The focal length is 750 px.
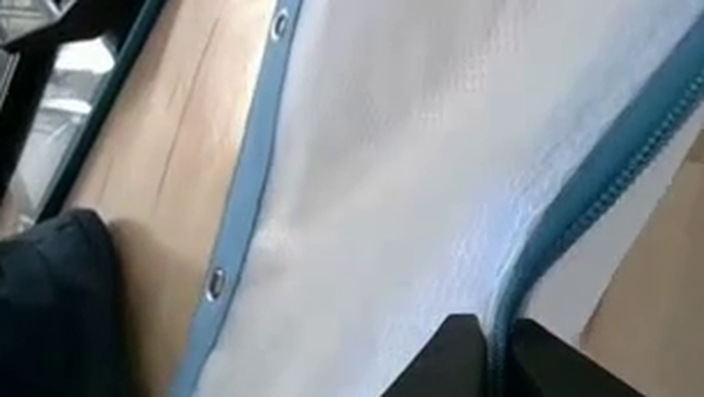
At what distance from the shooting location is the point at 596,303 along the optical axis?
0.585 feet

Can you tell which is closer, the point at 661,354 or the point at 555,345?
the point at 555,345

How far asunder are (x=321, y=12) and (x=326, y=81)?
3.5cm

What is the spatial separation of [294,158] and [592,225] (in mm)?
138

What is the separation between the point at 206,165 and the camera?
13.60 inches

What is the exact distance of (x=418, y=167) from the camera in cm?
24.2

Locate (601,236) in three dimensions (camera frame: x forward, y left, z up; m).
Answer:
(0.184, -0.063, -0.010)

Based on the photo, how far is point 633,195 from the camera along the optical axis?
0.593ft

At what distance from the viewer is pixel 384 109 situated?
26.2 cm

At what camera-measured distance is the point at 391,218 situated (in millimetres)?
244

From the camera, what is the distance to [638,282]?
0.173 meters

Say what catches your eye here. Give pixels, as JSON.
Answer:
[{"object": "white mesh pouch", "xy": [460, 100]}]

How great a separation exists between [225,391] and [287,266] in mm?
53

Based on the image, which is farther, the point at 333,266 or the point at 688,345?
the point at 333,266

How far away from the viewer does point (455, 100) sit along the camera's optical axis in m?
0.238

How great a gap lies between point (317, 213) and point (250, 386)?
0.067m

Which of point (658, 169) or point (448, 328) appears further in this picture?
point (658, 169)

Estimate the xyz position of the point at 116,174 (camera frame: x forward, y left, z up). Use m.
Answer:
(0.415, 0.125, 0.013)
